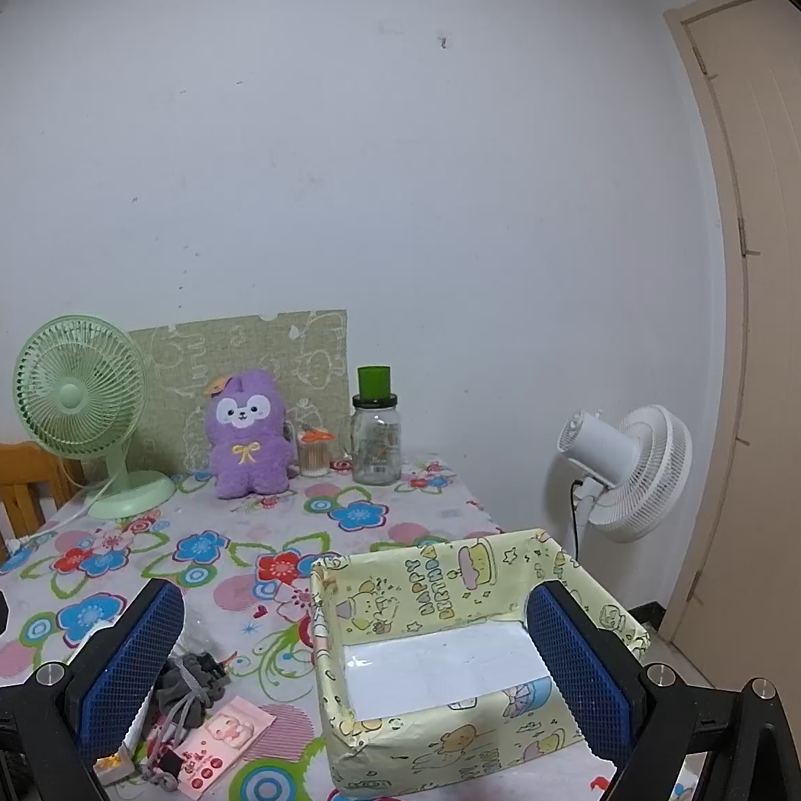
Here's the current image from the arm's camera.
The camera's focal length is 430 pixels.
Q1. Someone named the side of the green fan @ 80,378 that the white floor fan @ 634,465 is on and got it wrong. Which side did they name, right or left?
A1. Left

Q2. If the items were numbered upward starting from the bottom of the picture, which of the pink pack @ 210,749 or the purple plush gets the smaller number?
A2. The pink pack

Q3. Would the pink pack @ 210,749 need a longer hook than the green fan @ 80,378 to pull it in to the camera?
A3. No

Q4. Is the purple plush neither right of the centre nor in the exact middle of the photo?
A4. Yes

Q5. If the purple plush and the pink pack @ 210,749 were each laid flat in a case, which would need the longer case, the purple plush or the pink pack @ 210,749?
A5. The purple plush

Q6. If sunlight bounced off a mirror at the purple plush and landed on the white floor fan @ 634,465, which way in the frame would the reflected light travel, left or right?
A6. Right

